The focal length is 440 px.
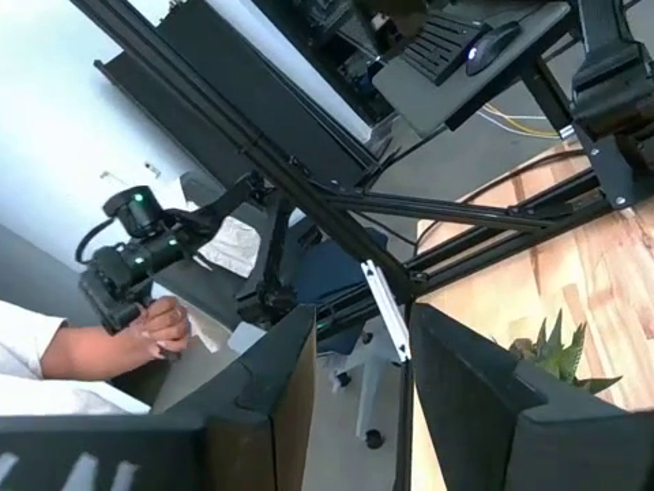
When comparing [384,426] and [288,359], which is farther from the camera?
[384,426]

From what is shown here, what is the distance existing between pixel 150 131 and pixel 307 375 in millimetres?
3254

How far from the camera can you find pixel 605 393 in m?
0.408

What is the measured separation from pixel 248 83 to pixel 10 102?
145.2cm

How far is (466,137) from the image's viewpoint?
2.605 metres

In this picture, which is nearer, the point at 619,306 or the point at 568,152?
the point at 619,306

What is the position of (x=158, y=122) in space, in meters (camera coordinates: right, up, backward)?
(-1.121, 0.822, -2.930)

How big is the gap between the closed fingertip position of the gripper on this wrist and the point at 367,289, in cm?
66.4

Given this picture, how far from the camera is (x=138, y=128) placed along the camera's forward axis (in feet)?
9.708

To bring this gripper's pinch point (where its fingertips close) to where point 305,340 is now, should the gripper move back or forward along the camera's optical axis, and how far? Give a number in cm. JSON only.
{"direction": "back", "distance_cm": 2.5}

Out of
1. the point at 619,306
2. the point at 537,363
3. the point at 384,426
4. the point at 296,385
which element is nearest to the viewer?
the point at 296,385

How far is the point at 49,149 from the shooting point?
272.8 centimetres

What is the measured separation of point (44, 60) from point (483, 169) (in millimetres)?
2692

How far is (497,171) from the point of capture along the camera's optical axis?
2.121m

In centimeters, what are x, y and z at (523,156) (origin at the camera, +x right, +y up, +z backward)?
(91.3, 41.4, -204.2)

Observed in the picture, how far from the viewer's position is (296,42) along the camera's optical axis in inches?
135.53

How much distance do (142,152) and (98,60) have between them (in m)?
0.648

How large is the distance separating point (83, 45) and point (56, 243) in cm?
140.3

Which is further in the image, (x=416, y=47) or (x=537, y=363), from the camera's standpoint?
(x=416, y=47)

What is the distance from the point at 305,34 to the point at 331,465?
3162mm

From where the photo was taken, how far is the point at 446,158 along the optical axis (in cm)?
259.2

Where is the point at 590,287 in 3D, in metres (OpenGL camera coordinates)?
(0.295, -0.046, -0.490)

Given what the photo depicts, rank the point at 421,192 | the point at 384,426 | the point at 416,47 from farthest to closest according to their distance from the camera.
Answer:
the point at 421,192 > the point at 384,426 > the point at 416,47

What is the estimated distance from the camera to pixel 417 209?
0.589 m

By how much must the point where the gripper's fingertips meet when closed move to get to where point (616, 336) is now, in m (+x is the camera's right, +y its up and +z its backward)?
(0.277, -0.071, -0.326)

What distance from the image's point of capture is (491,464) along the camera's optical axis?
0.210 feet

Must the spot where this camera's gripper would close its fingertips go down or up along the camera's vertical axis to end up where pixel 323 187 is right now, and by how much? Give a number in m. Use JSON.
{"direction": "up", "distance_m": 0.096}
